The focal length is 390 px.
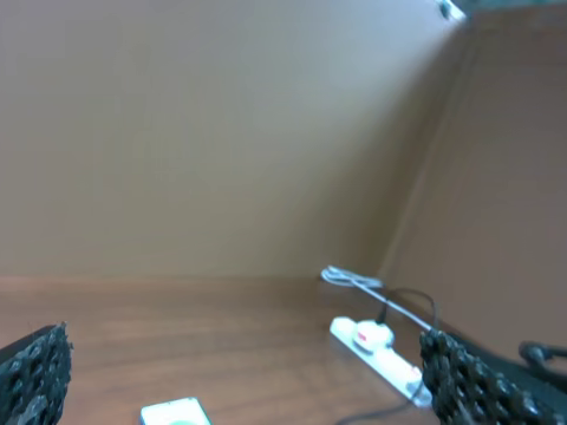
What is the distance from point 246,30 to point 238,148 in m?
0.21

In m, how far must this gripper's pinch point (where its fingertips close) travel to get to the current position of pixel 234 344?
0.52

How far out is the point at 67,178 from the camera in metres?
0.56

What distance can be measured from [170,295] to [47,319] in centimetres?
20.8

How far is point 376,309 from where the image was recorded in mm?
928

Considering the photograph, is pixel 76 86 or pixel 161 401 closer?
pixel 161 401

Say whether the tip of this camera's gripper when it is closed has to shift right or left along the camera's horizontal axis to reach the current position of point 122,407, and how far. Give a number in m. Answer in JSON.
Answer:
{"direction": "left", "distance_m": 0.164}

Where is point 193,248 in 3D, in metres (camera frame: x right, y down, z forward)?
(-0.179, 0.071, 0.743)

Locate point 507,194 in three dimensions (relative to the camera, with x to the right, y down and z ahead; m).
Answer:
(0.510, -0.042, 0.911)

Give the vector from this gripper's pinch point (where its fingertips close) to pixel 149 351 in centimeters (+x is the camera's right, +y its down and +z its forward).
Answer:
(-17.1, 15.2, 40.3)

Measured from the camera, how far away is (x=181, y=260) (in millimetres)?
736

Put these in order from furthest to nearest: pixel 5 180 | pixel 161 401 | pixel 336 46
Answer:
pixel 336 46 → pixel 5 180 → pixel 161 401

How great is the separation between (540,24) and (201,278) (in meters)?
0.96

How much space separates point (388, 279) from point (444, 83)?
0.56m

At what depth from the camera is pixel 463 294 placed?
959 millimetres

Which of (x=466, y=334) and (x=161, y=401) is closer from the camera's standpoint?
(x=161, y=401)

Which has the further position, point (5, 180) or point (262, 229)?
point (262, 229)

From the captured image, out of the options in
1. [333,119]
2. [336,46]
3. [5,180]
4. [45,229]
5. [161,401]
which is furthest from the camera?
[333,119]

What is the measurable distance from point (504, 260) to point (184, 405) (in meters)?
0.78

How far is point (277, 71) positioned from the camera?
2.360 feet

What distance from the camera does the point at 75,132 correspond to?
0.54 metres

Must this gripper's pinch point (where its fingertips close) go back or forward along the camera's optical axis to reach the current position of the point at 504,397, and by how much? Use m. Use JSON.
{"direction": "back", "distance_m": 0.022}

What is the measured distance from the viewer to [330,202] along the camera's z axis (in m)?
0.94

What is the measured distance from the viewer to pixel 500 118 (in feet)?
3.11

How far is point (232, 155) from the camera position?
0.72 metres

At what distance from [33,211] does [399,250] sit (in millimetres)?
910

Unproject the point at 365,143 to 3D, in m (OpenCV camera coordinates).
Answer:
(0.195, -0.167, 0.941)
